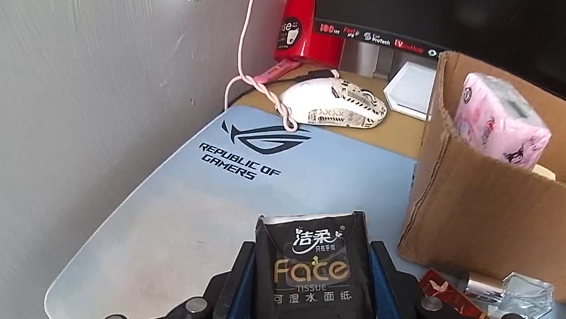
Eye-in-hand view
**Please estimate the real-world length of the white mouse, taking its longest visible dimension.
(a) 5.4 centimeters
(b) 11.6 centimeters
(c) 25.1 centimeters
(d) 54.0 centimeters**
b

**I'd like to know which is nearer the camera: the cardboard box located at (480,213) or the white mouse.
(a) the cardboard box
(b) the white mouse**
a

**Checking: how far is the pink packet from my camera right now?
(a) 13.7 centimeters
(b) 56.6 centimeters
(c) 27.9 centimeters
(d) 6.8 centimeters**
a

